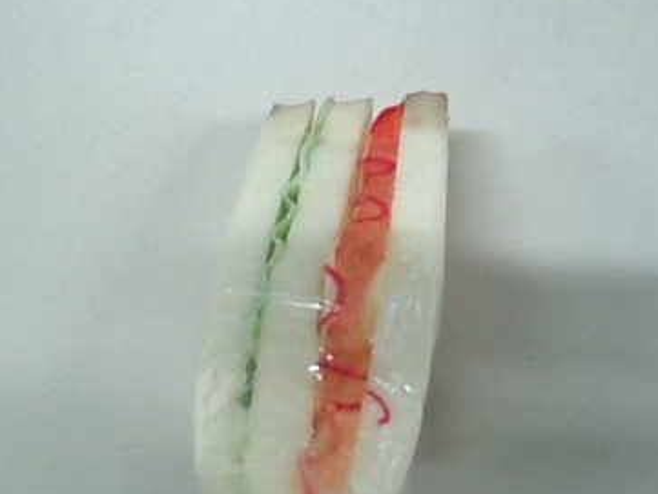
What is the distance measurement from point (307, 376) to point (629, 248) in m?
0.13

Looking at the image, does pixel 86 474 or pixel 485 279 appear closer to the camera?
pixel 485 279

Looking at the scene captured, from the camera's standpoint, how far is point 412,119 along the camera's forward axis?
178 mm

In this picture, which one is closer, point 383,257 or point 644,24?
point 383,257

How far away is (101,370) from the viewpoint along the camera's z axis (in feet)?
0.80

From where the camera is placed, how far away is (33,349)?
9.66 inches

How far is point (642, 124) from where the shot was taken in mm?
211

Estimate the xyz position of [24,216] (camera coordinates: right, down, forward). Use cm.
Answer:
(-10.0, -1.0, 23.8)

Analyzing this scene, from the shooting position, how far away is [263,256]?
15.6cm

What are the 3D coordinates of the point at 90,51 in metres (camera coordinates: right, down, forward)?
(-0.074, -0.060, 0.227)

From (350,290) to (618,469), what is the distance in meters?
0.14

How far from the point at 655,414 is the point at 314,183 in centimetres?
14.2

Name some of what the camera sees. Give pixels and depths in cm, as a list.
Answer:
- sandwich (321, 387): 13.7 cm

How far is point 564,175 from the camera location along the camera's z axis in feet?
0.71

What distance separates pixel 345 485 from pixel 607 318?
0.13 m

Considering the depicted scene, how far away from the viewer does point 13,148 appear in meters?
0.23

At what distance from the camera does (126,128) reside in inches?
9.05

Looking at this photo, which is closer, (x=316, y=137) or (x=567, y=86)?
(x=316, y=137)
